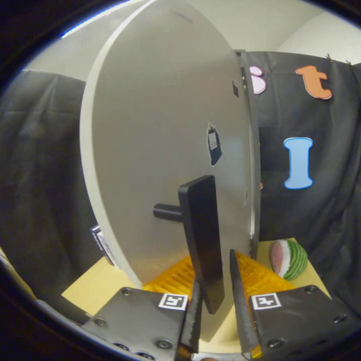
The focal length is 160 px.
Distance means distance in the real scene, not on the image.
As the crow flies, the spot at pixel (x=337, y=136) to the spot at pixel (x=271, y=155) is 417mm.
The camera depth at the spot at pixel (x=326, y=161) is 593mm.
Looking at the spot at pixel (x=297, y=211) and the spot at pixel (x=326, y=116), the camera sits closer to the spot at pixel (x=326, y=116).
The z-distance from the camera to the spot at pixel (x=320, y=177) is 628mm.
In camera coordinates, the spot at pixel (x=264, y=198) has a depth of 783mm.
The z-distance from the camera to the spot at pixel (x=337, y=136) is 524mm.
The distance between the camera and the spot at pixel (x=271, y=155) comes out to 713mm.
